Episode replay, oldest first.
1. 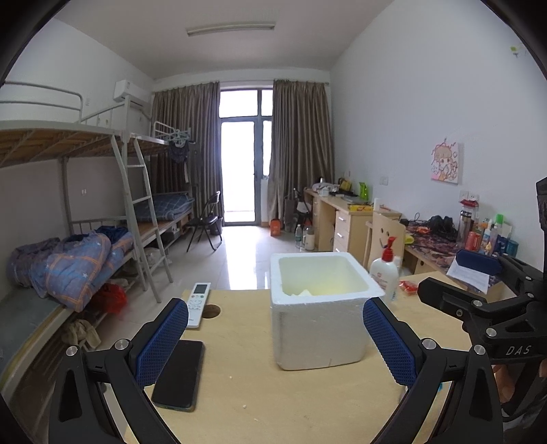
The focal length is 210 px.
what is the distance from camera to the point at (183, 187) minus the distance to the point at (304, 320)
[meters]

3.16

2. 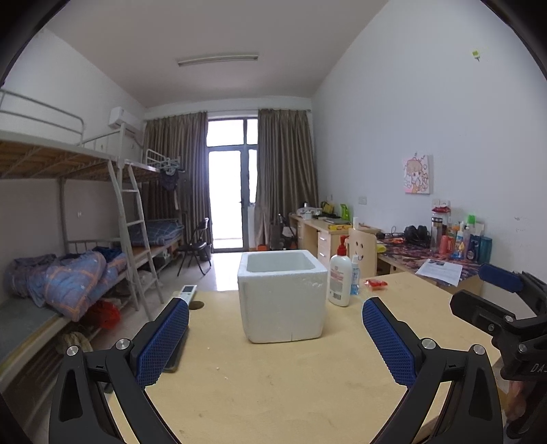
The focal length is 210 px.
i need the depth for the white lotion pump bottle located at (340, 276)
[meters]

0.54

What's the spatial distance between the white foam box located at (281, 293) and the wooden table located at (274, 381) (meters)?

0.17

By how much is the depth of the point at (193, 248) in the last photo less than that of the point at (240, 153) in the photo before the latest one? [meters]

0.76

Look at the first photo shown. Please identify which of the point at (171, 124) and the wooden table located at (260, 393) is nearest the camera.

wooden table located at (260, 393)

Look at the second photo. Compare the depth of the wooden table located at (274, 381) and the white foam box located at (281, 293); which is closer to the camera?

wooden table

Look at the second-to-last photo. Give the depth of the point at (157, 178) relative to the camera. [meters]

3.35

